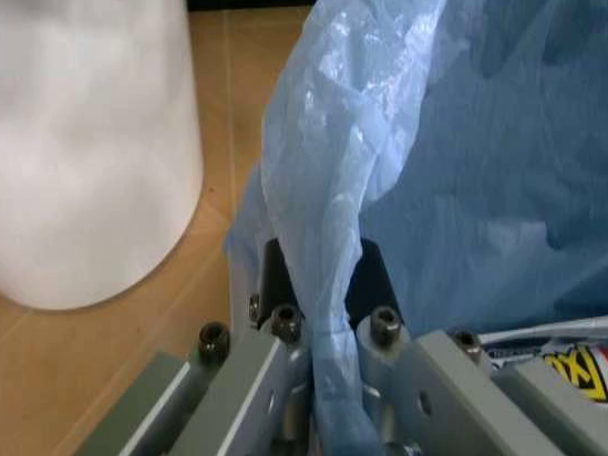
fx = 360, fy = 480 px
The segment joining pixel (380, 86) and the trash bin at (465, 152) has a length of 4.9 in.
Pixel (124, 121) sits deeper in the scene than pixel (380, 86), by 8.7 in.
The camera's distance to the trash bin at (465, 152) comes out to 8.1 in.
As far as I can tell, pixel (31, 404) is 15.5 in from the camera.
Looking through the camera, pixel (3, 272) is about 15.0 in away.
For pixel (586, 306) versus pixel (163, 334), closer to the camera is pixel (586, 306).
